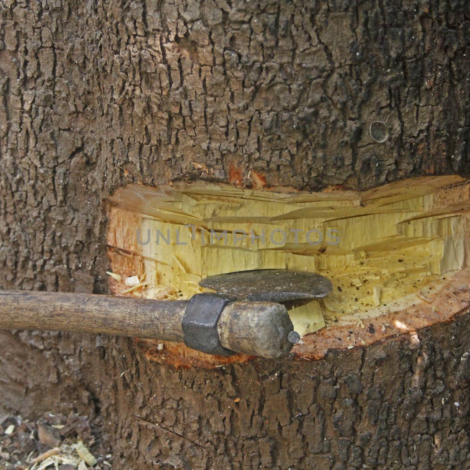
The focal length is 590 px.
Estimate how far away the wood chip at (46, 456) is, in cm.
215.6
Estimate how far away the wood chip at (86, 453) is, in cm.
218.2
